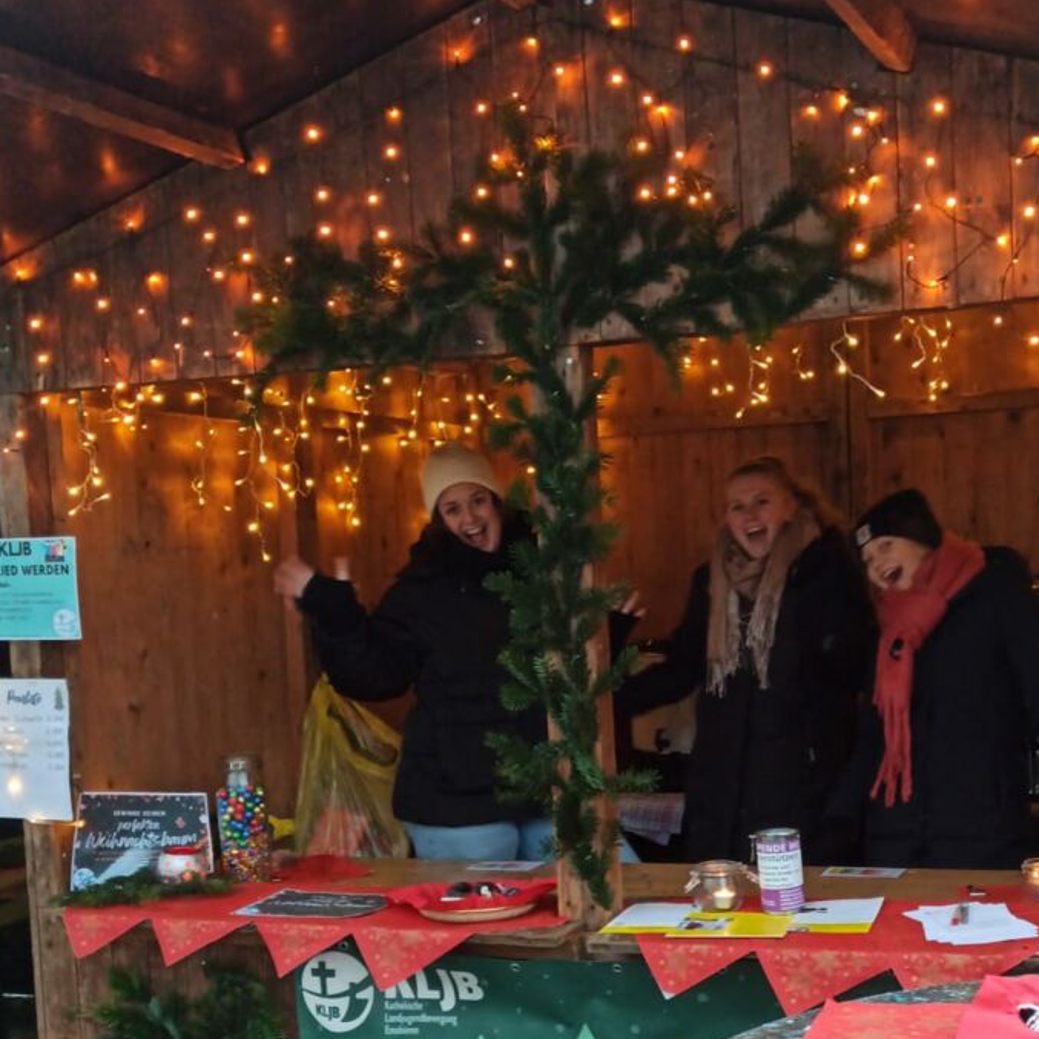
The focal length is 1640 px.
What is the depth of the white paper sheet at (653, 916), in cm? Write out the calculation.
Opposite edges: (605, 925), (687, 925)
Actual size ≈ 17.5 cm
Size in pixels = 687 - 605 = 82 px
Depth = focal length · actual size / size in pixels = 1640 · 17.5 / 82 = 350.0 cm
